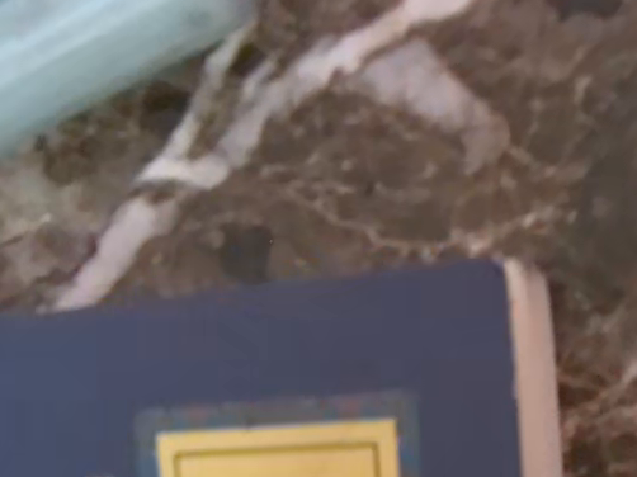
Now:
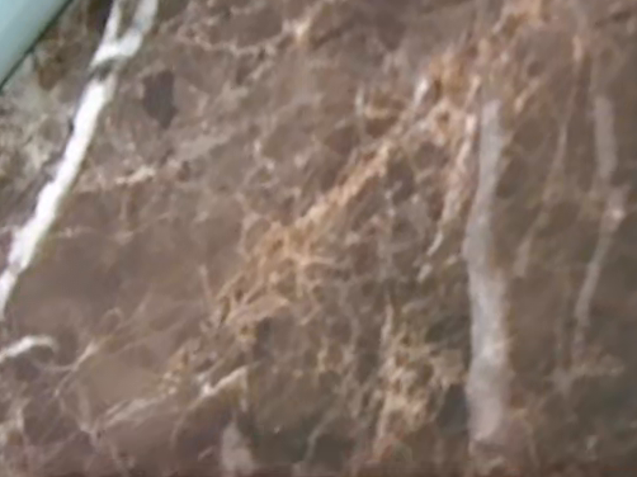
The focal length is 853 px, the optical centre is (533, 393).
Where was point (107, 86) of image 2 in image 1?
[161, 214]
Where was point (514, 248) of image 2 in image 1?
out of view
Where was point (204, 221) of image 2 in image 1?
hidden
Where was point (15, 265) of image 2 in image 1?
out of view
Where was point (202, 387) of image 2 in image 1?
out of view
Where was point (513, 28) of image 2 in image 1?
out of view
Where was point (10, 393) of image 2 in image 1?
out of view
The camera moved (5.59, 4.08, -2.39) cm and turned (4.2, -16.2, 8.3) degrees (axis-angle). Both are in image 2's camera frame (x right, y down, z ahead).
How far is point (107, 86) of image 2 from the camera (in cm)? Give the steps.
Match in image 1: (161, 214)
Lens distortion: small, but non-square pixels can throw off triangulation
Depth ≈ 14.6 cm
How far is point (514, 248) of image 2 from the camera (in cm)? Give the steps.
Match in image 1: out of view, so can't triangulate
Depth ≈ 11.4 cm
